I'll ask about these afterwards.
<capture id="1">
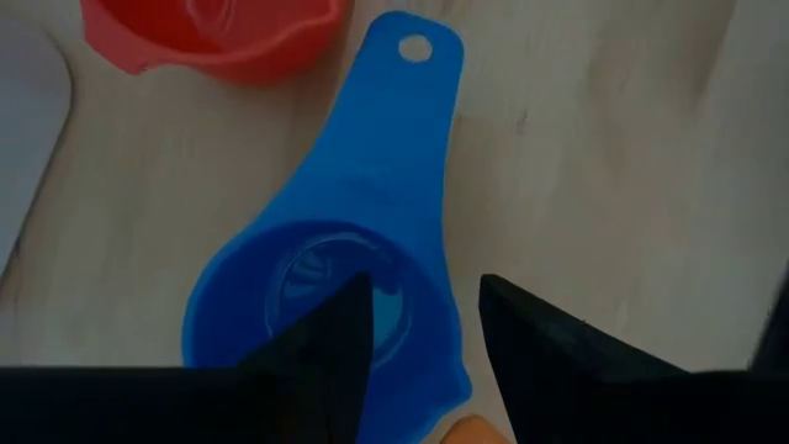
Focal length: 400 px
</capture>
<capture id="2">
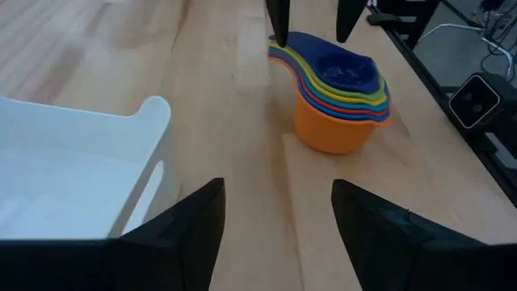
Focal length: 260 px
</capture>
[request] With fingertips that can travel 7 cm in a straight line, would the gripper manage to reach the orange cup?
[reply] Nope.
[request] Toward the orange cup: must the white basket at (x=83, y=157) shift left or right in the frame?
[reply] Right.
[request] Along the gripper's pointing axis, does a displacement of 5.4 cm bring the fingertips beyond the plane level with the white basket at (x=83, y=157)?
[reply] Nope.
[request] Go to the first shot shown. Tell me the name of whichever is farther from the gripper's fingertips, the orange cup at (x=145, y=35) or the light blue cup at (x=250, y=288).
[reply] The orange cup.
